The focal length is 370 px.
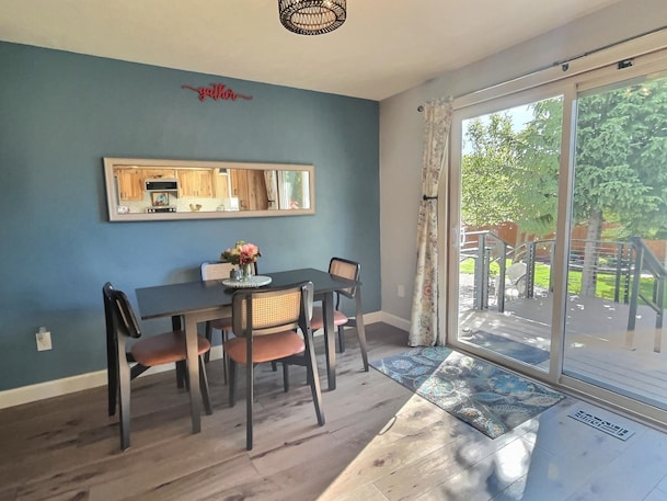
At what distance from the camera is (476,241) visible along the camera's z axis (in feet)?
10.5

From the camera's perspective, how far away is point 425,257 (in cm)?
333

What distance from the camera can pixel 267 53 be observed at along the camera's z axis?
265 centimetres

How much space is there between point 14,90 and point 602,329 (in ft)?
14.0

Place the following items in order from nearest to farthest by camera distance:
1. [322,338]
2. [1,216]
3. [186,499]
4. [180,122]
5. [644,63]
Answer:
[186,499]
[644,63]
[1,216]
[180,122]
[322,338]

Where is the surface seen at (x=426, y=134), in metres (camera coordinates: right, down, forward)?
(0.83, -1.03, 3.25)

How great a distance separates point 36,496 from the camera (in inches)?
68.0

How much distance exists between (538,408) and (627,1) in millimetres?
2422

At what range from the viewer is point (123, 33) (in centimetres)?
231

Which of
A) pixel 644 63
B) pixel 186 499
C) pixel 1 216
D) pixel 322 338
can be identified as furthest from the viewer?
pixel 322 338

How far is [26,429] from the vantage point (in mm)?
2267

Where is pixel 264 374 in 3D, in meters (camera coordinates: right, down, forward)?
(-0.56, 1.00, 2.95)

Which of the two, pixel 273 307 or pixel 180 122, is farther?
pixel 180 122

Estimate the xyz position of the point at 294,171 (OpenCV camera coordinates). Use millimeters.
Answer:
(-371, -743, 3467)

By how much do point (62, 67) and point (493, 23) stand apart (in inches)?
113

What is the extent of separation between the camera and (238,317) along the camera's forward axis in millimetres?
2004

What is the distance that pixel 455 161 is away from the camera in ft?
10.4

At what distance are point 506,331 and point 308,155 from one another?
8.12 ft

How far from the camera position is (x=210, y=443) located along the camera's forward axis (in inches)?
81.6

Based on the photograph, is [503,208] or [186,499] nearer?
[186,499]

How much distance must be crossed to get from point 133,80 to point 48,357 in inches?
83.1

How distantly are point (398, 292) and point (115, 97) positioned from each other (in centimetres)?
304

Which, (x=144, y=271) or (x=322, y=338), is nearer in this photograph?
(x=144, y=271)
